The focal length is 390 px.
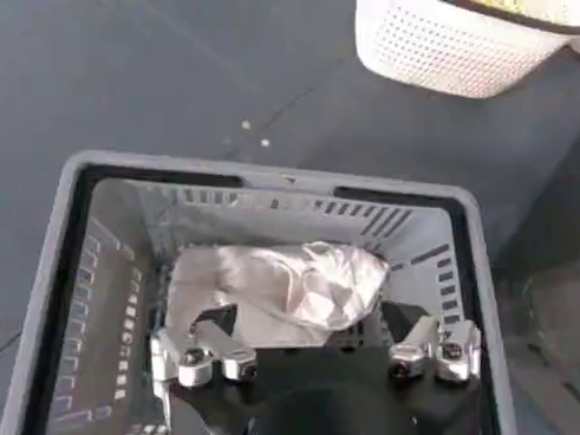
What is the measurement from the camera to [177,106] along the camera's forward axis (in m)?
0.517

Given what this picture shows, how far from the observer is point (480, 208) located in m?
0.519

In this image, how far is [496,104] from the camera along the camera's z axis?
0.595 m

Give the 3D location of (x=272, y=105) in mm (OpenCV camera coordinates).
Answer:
(-24, -154, 538)

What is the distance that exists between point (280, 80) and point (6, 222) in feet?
1.255

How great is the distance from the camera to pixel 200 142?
50.2cm

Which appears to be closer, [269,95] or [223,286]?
[223,286]

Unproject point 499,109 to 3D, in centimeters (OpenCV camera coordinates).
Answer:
(32.1, -16.6, 59.2)

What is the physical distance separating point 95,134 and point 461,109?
513 mm

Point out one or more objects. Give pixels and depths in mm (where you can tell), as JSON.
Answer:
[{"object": "crumpled pale cloth", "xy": [279, 290], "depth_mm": 389}, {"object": "grey crate", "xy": [53, 284]}]

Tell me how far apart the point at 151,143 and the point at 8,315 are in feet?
0.795

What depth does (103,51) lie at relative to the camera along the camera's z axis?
1.751 ft

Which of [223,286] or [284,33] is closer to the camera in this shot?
[223,286]

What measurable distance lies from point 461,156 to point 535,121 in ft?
0.505

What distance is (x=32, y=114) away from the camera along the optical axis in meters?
0.484

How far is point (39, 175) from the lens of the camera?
1.496 feet

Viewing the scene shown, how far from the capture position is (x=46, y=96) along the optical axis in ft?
1.627
